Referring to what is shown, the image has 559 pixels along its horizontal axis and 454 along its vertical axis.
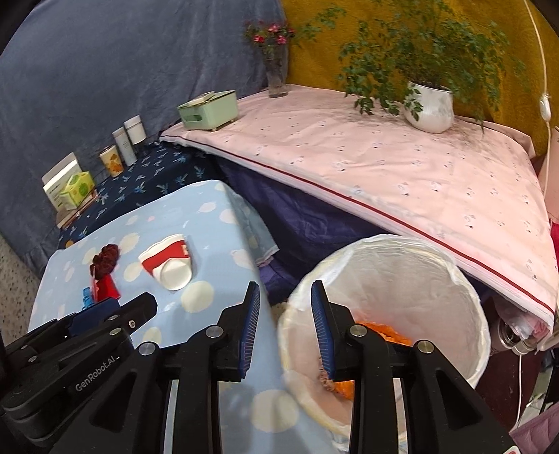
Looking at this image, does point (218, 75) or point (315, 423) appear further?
point (218, 75)

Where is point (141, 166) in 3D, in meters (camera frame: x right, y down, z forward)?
(-0.582, -0.257, 0.805)

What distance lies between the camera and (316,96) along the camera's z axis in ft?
2.921

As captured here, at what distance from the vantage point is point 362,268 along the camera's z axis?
0.992 feet

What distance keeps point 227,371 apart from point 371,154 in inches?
18.22

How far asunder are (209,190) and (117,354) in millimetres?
442

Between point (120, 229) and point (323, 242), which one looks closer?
point (120, 229)

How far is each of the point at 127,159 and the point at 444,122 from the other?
1218 mm

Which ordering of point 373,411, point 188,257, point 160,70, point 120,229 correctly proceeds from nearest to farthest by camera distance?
point 373,411 < point 188,257 < point 120,229 < point 160,70

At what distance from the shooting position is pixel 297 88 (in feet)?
3.429

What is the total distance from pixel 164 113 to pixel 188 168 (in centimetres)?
40.3

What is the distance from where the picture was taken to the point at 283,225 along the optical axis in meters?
0.840

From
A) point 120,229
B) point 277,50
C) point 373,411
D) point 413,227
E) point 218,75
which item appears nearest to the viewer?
point 373,411

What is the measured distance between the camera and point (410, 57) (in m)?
0.432

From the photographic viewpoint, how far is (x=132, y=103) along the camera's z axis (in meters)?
0.749

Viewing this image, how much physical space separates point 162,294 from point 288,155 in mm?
343

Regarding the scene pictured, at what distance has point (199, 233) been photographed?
1.245ft

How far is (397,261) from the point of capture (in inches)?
11.19

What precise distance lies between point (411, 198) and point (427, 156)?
0.180 m

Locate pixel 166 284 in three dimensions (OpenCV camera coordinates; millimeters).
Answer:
(-158, 79, 280)

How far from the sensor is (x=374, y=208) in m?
0.317

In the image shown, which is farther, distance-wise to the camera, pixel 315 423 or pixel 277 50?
pixel 277 50

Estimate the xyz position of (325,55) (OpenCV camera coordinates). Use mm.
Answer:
(206, -793, 809)
